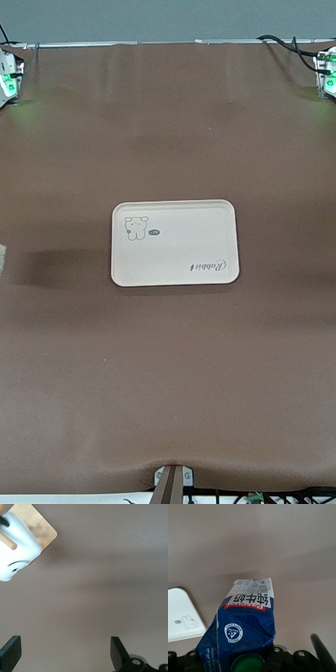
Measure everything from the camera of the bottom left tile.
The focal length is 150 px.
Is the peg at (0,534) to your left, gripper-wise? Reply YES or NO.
YES
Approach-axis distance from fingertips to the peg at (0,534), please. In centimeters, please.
approx. 5.1 centimeters
